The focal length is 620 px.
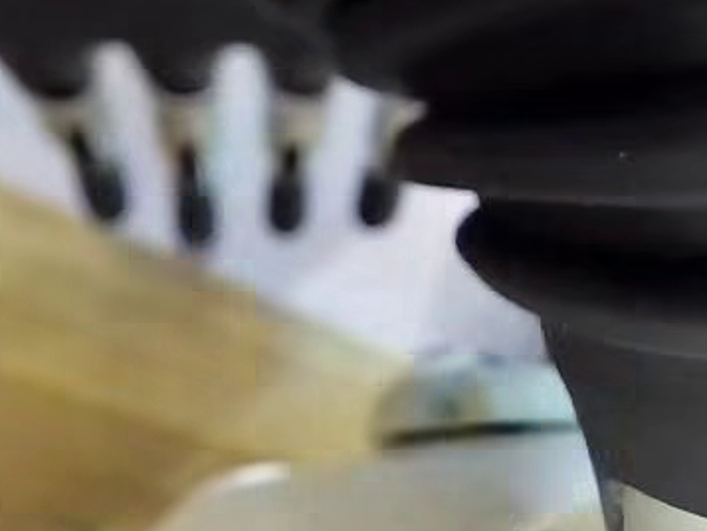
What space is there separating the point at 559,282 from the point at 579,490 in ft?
0.192

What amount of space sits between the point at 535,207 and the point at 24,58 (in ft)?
0.263

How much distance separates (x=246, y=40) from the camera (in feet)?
0.312

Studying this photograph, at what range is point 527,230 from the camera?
78 millimetres

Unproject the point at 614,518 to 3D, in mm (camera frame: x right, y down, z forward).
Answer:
(39, 39, 97)

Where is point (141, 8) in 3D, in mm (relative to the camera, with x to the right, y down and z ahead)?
(-29, -35, 87)

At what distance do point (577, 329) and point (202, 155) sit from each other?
3.67 inches

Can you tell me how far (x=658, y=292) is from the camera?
0.067m

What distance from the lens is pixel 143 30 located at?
91 mm

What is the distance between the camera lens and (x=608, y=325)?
0.069 meters

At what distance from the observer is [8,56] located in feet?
0.318

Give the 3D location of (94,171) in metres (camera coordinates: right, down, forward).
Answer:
(-0.055, -0.020, 0.129)

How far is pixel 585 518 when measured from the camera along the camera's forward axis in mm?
141

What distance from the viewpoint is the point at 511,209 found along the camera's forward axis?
7.9 cm

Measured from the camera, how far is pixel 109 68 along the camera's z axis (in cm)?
18.3

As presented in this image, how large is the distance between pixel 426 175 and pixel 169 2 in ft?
0.143
